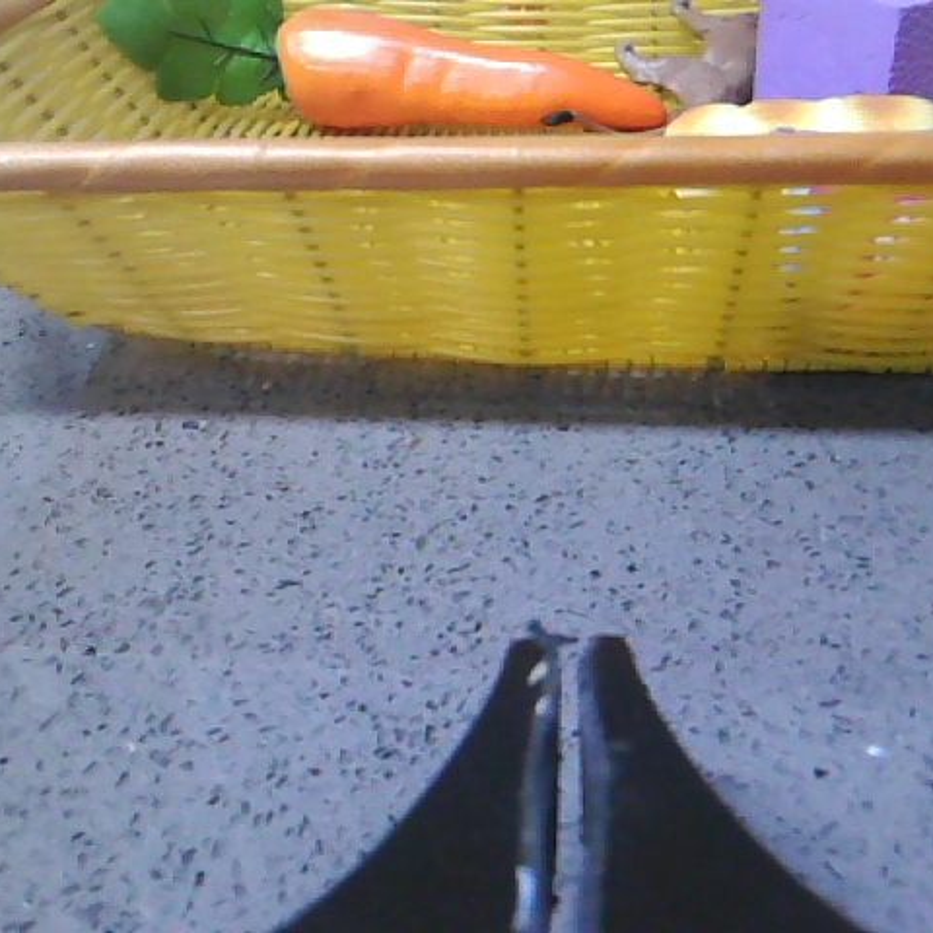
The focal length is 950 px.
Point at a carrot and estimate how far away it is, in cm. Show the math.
Pixel: (457, 74)
Endpoints: (280, 68), (607, 70)
Size in pixels = √((607 − 280)² + (70 − 68)²) = 327 px
Physical size ≈ 12.0 cm
Depth = focal length × physical size ÷ size in pixels = 950 × 12.0 ÷ 327 = 34.9 cm
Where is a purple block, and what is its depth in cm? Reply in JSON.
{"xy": [893, 41], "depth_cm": 28.0}
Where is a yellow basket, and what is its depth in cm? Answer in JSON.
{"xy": [554, 251], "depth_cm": 19.6}
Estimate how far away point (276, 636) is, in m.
0.177
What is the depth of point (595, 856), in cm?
7.1
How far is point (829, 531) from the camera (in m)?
0.199
